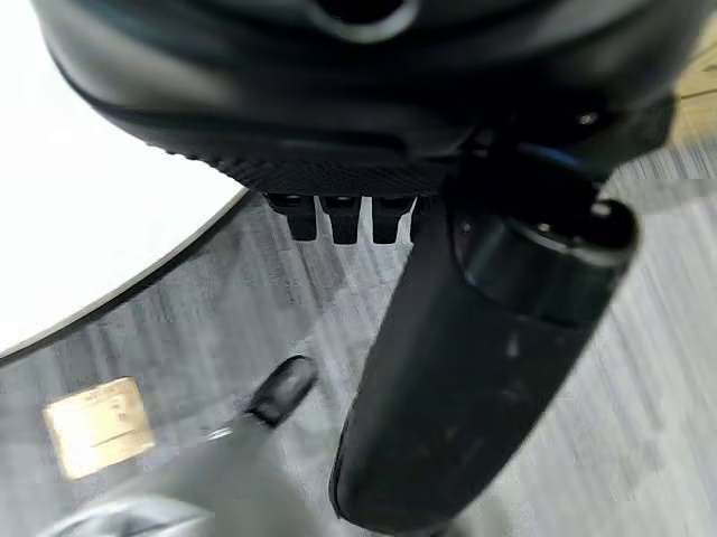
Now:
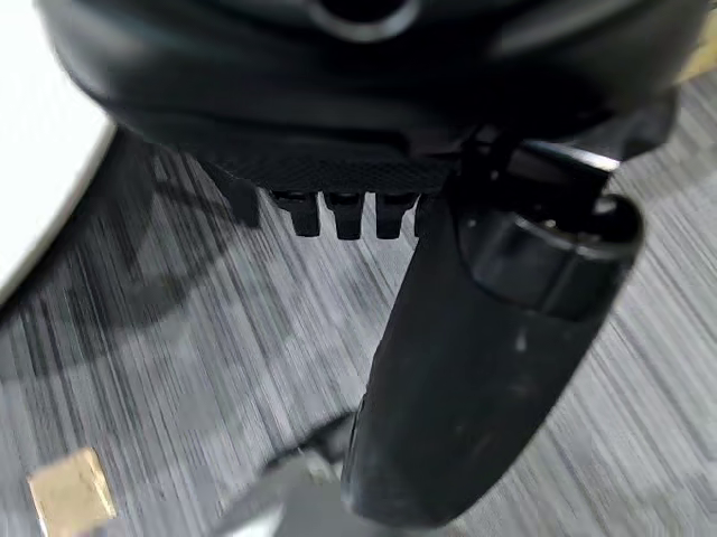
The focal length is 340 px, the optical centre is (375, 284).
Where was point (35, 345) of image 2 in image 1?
hidden
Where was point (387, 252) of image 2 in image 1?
hidden
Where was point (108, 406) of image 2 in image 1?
[149, 338]
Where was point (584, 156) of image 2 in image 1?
moved
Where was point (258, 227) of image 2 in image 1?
hidden
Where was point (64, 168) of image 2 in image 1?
hidden
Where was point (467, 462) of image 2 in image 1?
on the gripper
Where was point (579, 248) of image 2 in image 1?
on the gripper
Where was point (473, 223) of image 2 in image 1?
on the gripper
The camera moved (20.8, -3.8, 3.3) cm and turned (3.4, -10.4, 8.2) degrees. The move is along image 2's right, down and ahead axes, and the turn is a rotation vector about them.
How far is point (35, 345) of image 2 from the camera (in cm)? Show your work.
In image 1: hidden, so can't triangulate
Depth by eye ~ 60.5 cm
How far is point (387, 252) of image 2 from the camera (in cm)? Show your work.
In image 1: hidden, so can't triangulate
Depth by eye ~ 64.3 cm
